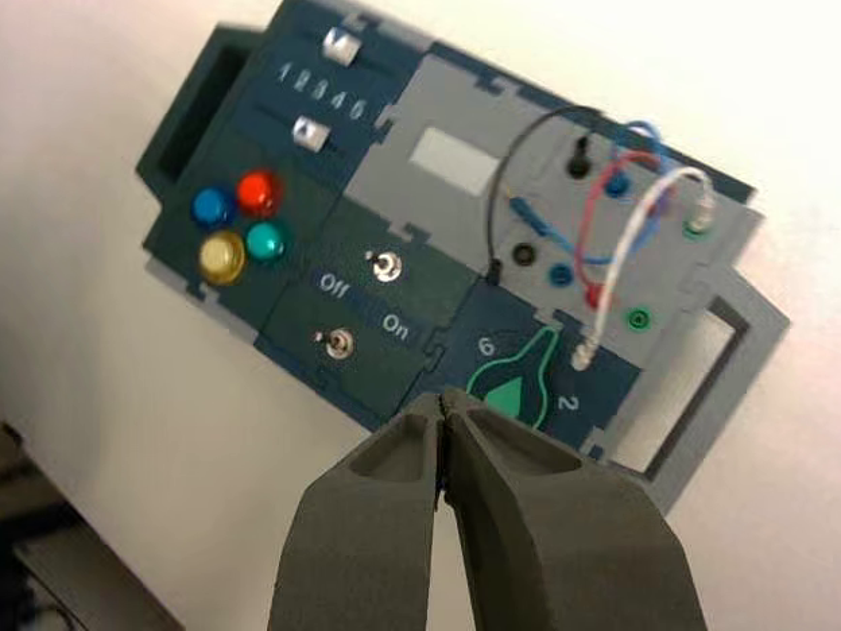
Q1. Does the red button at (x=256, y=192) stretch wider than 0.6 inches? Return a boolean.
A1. true

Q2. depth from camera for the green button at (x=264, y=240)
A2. about 13.8 inches

